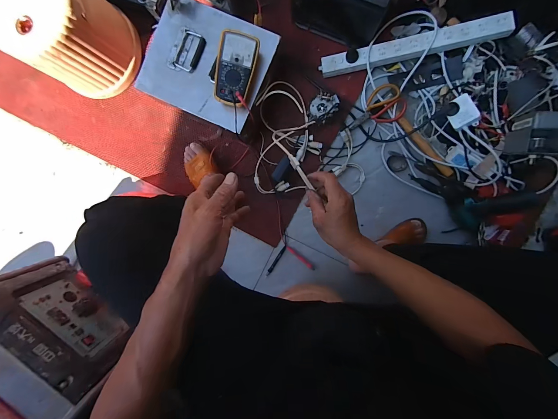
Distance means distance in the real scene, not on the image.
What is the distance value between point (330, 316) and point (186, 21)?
779 mm

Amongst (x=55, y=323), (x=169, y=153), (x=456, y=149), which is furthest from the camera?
(x=169, y=153)

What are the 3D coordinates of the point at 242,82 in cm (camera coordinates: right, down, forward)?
(-8.8, -30.6, 64.2)

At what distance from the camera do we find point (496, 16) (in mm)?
689

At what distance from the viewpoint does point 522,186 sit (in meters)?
0.76

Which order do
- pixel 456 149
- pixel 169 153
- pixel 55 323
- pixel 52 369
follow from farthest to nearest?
1. pixel 169 153
2. pixel 456 149
3. pixel 55 323
4. pixel 52 369

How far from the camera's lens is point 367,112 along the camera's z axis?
800 millimetres

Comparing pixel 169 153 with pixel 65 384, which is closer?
pixel 65 384

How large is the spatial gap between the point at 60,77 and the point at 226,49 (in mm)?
498

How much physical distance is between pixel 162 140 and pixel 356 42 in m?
0.66

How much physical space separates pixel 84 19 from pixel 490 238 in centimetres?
125.9

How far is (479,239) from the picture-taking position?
2.635 ft

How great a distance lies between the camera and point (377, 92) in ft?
2.55

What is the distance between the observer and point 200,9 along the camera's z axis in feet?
2.22

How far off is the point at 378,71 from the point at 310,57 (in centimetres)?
21.5

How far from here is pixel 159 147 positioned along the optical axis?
2.844 feet

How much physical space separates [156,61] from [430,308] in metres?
0.81

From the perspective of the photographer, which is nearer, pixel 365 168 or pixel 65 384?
pixel 65 384

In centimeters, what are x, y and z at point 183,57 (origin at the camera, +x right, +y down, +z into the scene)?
(-24.6, -39.1, 68.2)

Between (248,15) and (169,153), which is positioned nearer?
(248,15)

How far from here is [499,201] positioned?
0.78 m

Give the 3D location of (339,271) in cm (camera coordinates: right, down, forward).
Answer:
(18.8, 19.4, 83.0)

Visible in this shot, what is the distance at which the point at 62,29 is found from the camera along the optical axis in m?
0.63
